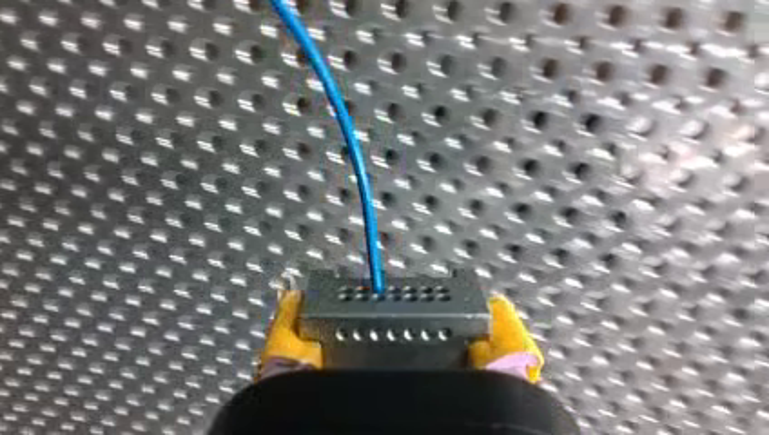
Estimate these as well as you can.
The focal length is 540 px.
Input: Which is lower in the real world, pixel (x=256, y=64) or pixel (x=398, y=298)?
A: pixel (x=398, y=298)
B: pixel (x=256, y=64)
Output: B: pixel (x=256, y=64)
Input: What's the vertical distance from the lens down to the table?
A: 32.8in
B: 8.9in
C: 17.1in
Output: B: 8.9in
